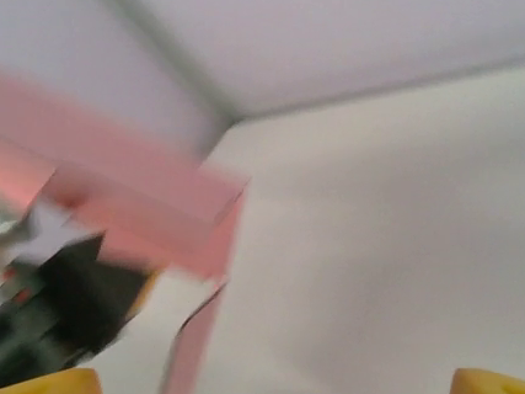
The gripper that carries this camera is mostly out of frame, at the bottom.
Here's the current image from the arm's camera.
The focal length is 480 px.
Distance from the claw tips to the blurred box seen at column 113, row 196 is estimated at 12.5 centimetres.
